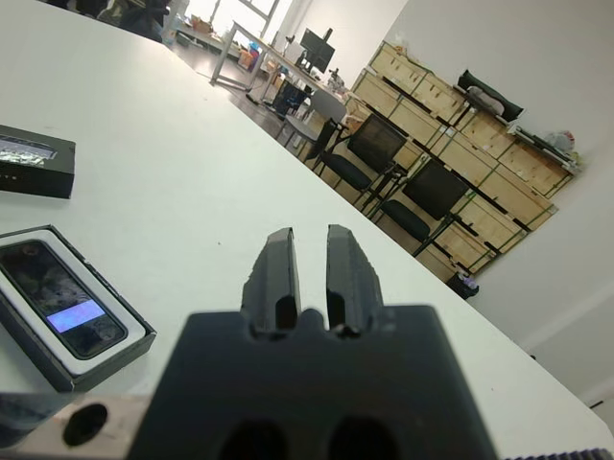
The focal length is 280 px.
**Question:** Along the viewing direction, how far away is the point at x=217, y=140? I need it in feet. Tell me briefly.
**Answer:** 1.6 feet.

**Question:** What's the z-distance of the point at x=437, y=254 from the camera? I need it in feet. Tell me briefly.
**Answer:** Roughly 9.5 feet from the viewpoint.

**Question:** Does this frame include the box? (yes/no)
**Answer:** Yes.

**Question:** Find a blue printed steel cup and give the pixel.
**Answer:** I can't answer that: there isn't a blue printed steel cup in the photo.

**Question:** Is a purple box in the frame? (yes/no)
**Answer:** No.

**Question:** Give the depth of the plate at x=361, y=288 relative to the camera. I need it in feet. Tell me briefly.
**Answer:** I can't tell, because I don't see any plate.

